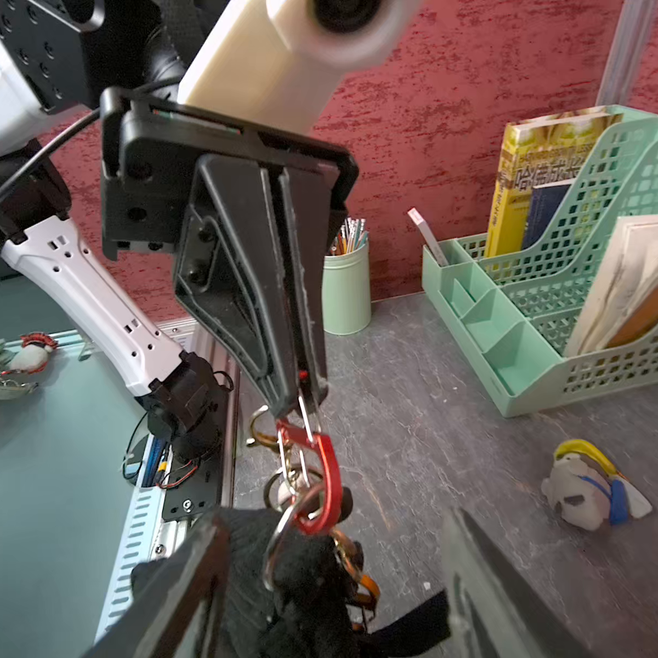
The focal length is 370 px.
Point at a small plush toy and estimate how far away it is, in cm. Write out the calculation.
Position in the image: (589, 491)
Opposite edges: (563, 519), (616, 468)
Span in pixels = sqrt((616 - 563)**2 + (519 - 468)**2) = 74 px
True span ~ 8.4 cm
Distance = focal length * true span / span in pixels = 370 * 8.4 / 74 = 42.0 cm
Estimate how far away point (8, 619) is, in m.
0.40
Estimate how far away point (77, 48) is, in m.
0.18
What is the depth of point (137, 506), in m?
0.48
